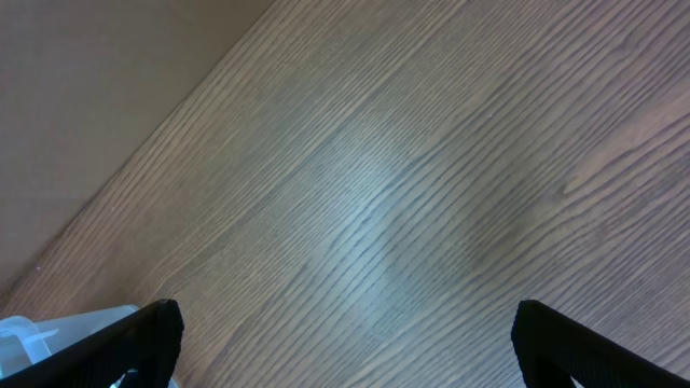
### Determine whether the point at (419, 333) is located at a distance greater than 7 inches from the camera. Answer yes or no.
Yes.

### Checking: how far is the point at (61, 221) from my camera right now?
44.5 centimeters.

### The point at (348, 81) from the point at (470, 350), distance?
31.0 centimeters.

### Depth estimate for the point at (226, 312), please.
40.6 centimeters.

